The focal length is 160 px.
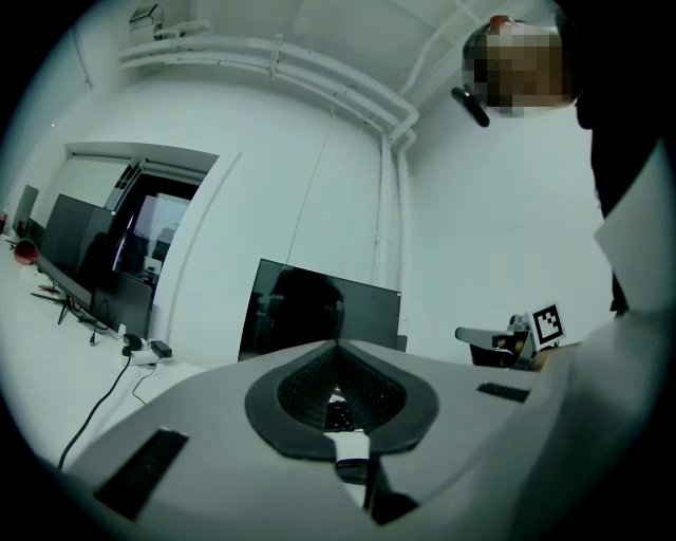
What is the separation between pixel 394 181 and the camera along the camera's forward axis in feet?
4.18

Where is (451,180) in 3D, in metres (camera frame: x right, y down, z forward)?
(0.933, -0.704, 1.041)

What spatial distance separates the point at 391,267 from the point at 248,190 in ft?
3.18

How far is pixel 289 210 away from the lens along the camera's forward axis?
0.82 meters

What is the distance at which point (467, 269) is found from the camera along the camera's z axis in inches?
33.13

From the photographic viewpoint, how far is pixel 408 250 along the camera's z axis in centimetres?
103.5

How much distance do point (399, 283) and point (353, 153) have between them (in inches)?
42.12

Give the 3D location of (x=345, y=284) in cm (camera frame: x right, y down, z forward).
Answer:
(3.6, 7.1, 61.9)

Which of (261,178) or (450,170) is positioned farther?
(450,170)

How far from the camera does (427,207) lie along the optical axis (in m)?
1.24

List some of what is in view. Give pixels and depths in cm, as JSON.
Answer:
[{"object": "dark monitor", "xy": [318, 312], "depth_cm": 55.6}]

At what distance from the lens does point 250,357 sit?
0.44m

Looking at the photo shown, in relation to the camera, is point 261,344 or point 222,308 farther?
point 222,308

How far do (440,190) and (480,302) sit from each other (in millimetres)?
942

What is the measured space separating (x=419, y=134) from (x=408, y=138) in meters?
0.48

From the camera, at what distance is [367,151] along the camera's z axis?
1217mm

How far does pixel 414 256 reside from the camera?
3.806 ft

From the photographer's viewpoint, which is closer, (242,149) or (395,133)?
(242,149)
